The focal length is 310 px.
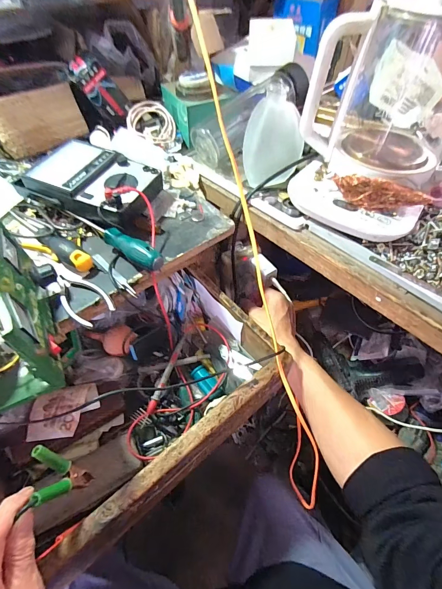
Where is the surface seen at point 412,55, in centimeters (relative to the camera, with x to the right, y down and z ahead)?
(28.6, -35.7, 46.2)

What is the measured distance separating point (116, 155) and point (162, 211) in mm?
105

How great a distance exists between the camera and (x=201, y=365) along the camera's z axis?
494 millimetres

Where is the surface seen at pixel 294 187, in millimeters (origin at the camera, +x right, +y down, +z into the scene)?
(101, -147, 425)

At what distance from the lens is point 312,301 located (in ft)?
2.476

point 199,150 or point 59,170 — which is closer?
point 59,170

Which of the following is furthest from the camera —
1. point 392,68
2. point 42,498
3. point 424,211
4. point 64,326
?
point 392,68

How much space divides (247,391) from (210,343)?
14.3 cm

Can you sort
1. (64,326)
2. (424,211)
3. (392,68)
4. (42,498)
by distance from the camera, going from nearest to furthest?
(42,498) < (64,326) < (424,211) < (392,68)

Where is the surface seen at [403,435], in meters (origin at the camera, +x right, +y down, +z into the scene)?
(0.356, 0.274, 0.603)

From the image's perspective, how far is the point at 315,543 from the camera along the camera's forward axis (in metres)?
0.500

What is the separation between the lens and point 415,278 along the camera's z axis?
1.177 feet

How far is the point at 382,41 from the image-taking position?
1.548ft

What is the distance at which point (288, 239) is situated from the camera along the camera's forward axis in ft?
1.436

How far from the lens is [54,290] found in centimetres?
38.4

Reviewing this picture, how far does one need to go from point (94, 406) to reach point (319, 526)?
0.453 m

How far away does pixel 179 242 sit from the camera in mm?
429

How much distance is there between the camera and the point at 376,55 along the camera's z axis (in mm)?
488

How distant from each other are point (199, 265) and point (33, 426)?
12.56 inches

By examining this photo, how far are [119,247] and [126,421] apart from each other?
25.6 cm

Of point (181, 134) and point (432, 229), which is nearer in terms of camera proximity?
point (432, 229)

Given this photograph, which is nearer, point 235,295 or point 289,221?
point 289,221

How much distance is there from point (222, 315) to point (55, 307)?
0.239 meters
